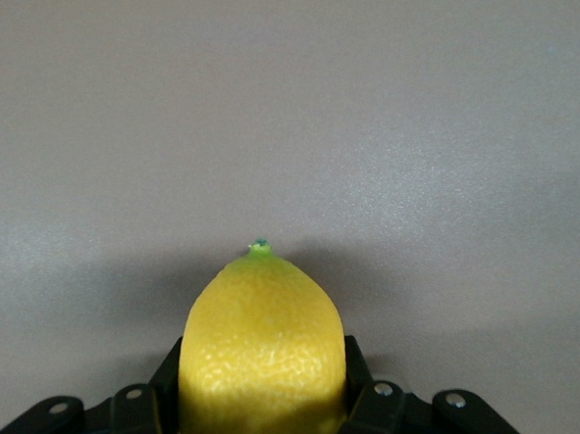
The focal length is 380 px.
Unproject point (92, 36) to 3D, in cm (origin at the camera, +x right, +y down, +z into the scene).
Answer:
(-9.5, -8.7, 18.1)

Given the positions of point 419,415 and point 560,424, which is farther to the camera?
point 560,424

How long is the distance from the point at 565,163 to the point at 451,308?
0.257 ft

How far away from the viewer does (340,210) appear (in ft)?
0.547

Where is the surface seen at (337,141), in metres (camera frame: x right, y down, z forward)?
(0.021, -0.034, 0.168)

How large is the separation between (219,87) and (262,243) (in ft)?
0.244

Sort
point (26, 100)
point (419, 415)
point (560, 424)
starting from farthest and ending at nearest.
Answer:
point (26, 100)
point (560, 424)
point (419, 415)

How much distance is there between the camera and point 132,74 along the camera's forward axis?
0.178m

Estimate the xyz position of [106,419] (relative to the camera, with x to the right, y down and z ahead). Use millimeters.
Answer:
(-52, 58, 108)

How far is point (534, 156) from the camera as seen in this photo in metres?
0.160

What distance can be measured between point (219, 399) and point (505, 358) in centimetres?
11.9

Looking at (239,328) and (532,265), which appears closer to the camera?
(239,328)

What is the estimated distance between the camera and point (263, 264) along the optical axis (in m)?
0.154

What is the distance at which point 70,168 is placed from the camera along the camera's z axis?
0.179m

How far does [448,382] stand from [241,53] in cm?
17.1

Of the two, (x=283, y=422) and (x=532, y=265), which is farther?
(x=532, y=265)

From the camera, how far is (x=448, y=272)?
16.1 cm

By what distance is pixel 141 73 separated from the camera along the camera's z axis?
17.8 cm

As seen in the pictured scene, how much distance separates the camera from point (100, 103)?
0.179 m

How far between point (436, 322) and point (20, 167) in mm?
205

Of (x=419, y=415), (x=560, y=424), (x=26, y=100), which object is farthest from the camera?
(x=26, y=100)

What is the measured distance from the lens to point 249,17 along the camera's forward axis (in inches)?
6.86
